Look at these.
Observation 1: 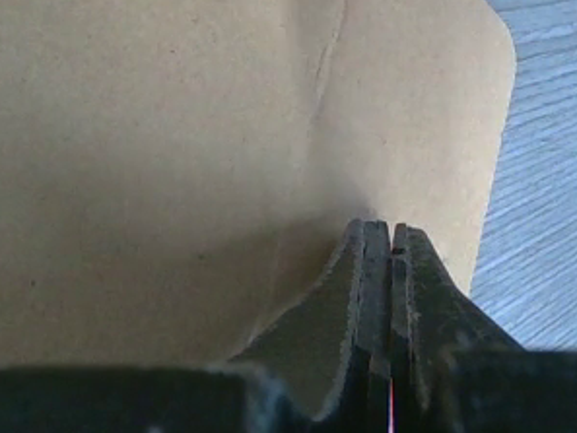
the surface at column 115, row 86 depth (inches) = 4.8
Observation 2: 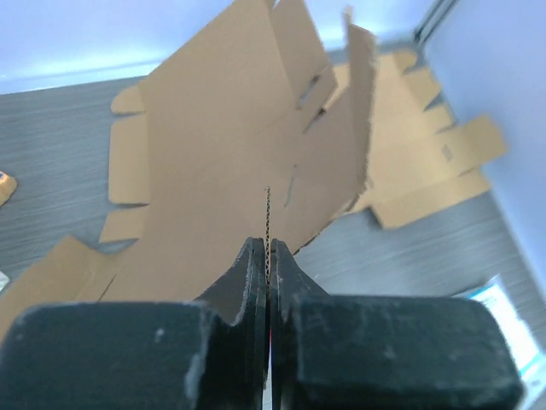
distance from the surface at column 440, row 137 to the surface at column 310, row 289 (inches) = 25.2
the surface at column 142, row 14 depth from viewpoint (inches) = 20.1
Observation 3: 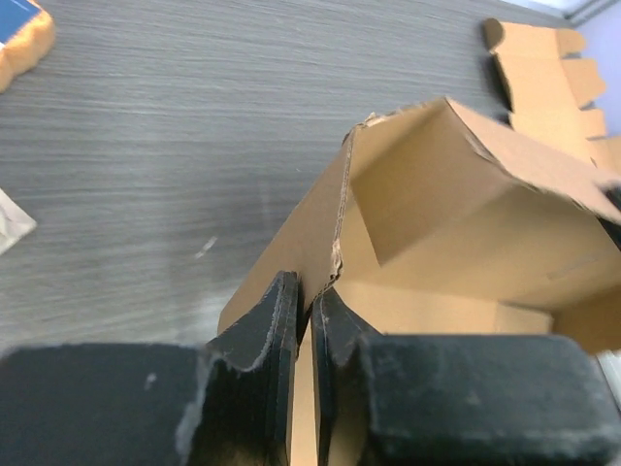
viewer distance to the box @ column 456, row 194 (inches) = 6.4
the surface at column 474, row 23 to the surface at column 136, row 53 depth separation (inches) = 8.6
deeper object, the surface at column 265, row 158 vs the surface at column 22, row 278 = surface at column 265, row 158
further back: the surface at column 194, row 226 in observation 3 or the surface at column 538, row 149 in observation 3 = surface at column 194, row 226 in observation 3
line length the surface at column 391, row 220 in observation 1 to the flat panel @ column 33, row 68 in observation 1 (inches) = 3.1
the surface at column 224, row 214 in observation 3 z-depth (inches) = 12.5
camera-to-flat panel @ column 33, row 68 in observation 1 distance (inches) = 4.5
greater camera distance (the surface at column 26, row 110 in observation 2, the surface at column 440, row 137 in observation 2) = surface at column 440, row 137 in observation 2
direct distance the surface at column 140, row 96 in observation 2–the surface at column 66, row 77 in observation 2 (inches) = 5.0
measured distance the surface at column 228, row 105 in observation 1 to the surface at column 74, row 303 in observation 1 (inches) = 1.6
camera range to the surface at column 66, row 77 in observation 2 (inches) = 21.9
